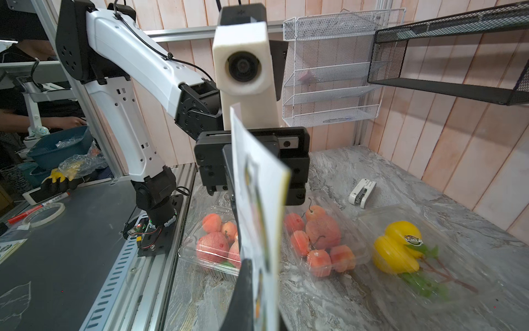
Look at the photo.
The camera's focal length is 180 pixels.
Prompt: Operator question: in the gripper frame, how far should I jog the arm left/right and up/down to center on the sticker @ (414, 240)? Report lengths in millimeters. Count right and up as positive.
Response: (276, -166)

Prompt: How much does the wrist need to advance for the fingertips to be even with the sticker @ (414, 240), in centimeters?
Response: 17.0

